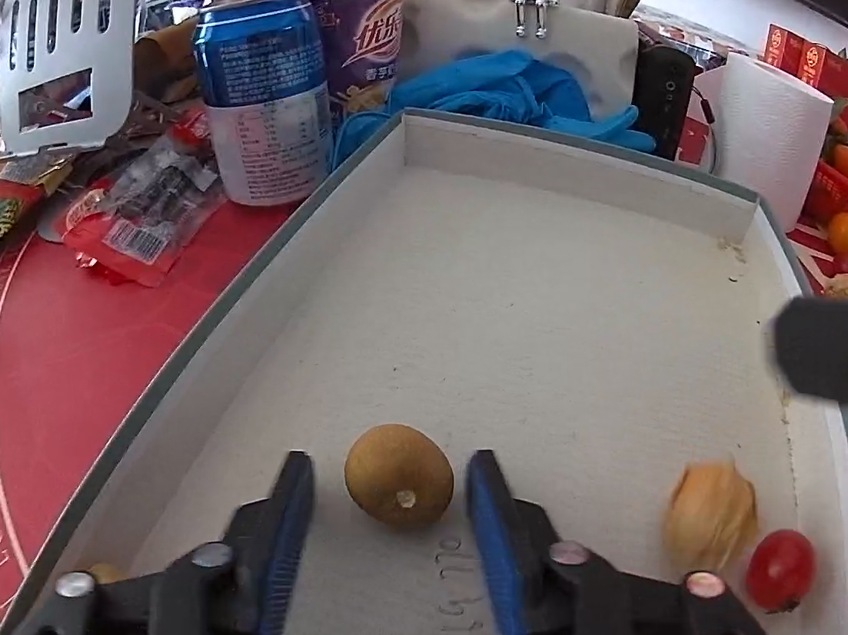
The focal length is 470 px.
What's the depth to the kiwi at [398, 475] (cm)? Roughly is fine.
11 centimetres
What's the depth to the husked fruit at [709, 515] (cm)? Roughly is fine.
10 centimetres
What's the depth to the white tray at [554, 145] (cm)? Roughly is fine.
22 centimetres
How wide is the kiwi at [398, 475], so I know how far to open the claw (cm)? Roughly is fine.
3 centimetres
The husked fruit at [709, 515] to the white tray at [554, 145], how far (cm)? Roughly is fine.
20 centimetres
